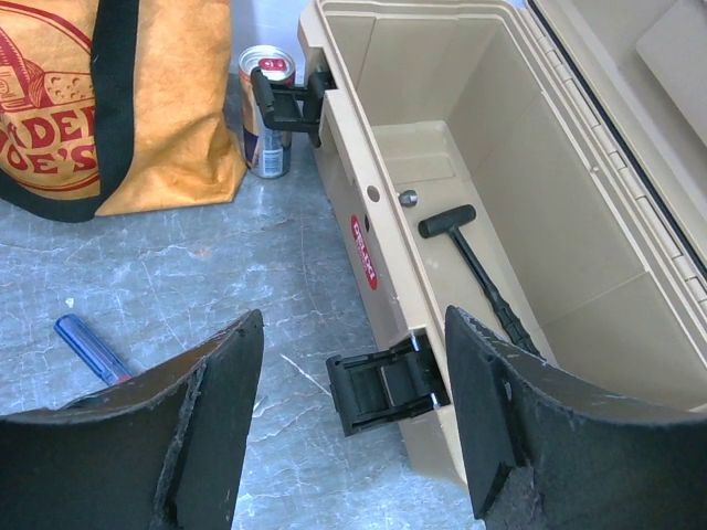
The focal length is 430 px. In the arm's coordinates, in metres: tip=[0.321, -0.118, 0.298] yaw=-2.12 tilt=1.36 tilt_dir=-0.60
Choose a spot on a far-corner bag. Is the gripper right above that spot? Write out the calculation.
Far-corner bag: pixel (114, 129)
Spot straight below the gripper: (286, 431)
Offset right in the image ~ -0.171 m
Offset up in the image ~ 0.218 m
Image right, in the arm's axes = (cos(yaw), sin(yaw)) = (cos(-2.12), sin(-2.12)) = (-0.522, -0.853)
Image up, in the arm's axes = (-sin(yaw), cos(yaw)) = (0.853, -0.522)
Move = offset right * image right + offset up * image up = -0.171 * (-0.522, -0.853) + 0.218 * (0.853, -0.522) = (0.275, 0.032) m
Target = tip + move = (0.321, -0.118) + (0.275, 0.032) = (0.596, -0.086) m
Distance to move = sqrt(0.275**2 + 0.032**2) = 0.277 m
Lined up (within 0.02 m)? 0.277 >= 0.02, so no
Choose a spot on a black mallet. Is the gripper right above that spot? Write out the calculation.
Black mallet: pixel (447, 221)
Spot straight below the gripper: (286, 431)
Offset right in the image ~ 0.165 m
Offset up in the image ~ 0.230 m
Image right, in the arm's axes = (cos(yaw), sin(yaw)) = (cos(-2.12), sin(-2.12)) = (-0.522, -0.853)
Image up, in the arm's axes = (-sin(yaw), cos(yaw)) = (0.853, -0.522)
Move = offset right * image right + offset up * image up = 0.165 * (-0.522, -0.853) + 0.230 * (0.853, -0.522) = (0.110, -0.261) m
Target = tip + move = (0.321, -0.118) + (0.110, -0.261) = (0.431, -0.379) m
Distance to move = sqrt(0.110**2 + (-0.261)**2) = 0.283 m
Lined up (within 0.02 m)? 0.283 >= 0.02, so no
